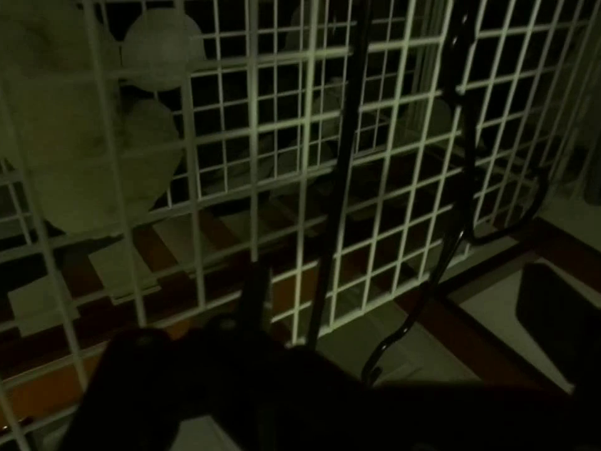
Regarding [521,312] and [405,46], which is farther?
[405,46]

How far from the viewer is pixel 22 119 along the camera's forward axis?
24.7 centimetres

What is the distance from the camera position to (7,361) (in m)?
0.48

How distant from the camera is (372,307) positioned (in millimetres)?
307

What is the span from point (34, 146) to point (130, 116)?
62mm

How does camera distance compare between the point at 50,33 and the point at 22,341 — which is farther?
the point at 22,341

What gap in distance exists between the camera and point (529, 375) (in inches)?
23.98

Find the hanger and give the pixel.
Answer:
[339,179]

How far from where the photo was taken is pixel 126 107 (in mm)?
299

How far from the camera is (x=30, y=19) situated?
24.9 centimetres

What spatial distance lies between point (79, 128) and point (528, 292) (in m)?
0.24

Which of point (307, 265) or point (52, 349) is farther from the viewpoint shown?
point (52, 349)

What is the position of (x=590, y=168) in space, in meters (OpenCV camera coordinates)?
(0.250, -0.049, 0.393)

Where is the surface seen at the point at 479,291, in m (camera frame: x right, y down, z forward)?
(0.318, 0.118, 0.814)

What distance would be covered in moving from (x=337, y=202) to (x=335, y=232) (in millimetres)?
17

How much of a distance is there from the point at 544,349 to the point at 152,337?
0.384ft

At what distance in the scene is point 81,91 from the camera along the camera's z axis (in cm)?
25.4

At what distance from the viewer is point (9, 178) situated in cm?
14.7
